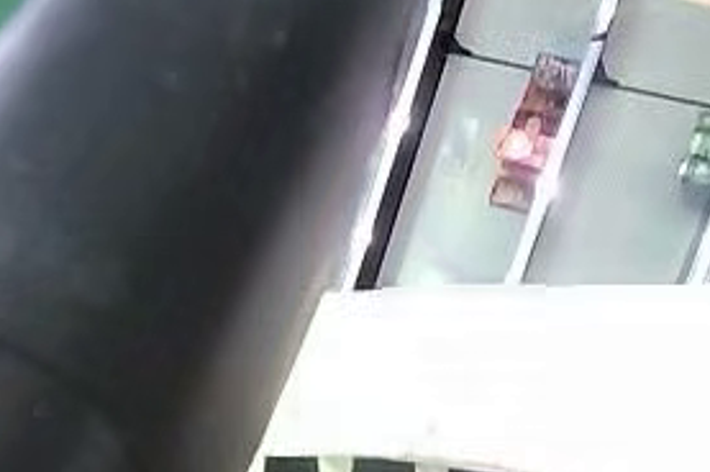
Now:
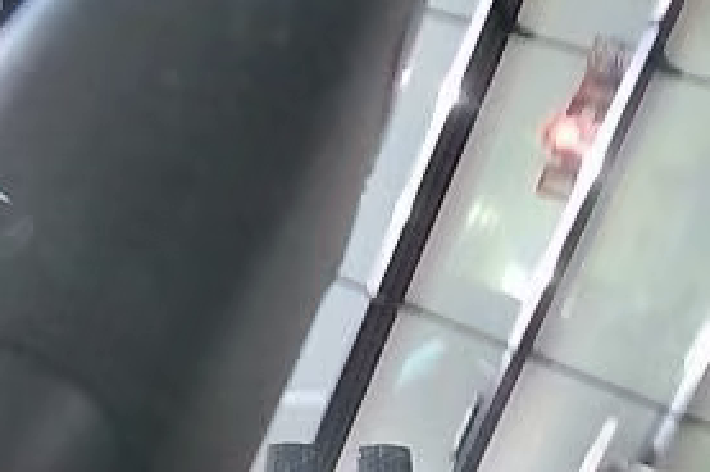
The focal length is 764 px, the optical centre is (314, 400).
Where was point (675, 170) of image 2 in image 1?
[625, 178]
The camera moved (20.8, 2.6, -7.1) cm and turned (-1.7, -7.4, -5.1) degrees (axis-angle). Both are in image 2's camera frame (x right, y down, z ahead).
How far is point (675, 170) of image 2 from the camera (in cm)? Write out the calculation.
Match in image 1: (625, 178)
Lens distortion: small
Corrected for the turn = (625, 178) rotated by (1.7, 7.4, 5.1) degrees = (772, 173)
Parallax in x = 772 - 675 = 97 px
Pixels from centre = 772 - 314 = 458 px
Depth = (focal length * move right - pixels from centre * move ahead) / parallax = (764 * 20.8 - 458 * (-7.1)) / 97 = (15891.2 - (-3251.8)) / 97 = 19143 / 97 = 197.4 cm
